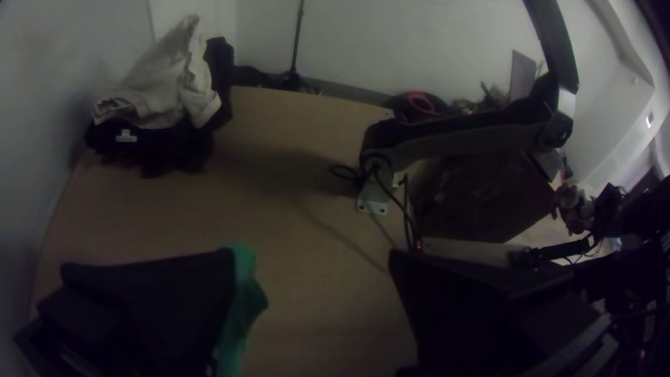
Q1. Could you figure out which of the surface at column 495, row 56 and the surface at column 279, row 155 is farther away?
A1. The surface at column 495, row 56

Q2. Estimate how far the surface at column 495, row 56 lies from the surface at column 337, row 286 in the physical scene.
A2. About 221.4 cm

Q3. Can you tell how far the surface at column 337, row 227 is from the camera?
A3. About 40.8 cm

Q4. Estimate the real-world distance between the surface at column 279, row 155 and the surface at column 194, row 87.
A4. About 20.8 cm

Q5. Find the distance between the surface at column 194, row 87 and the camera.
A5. About 34.5 cm

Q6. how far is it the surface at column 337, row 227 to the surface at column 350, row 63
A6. About 173.3 cm

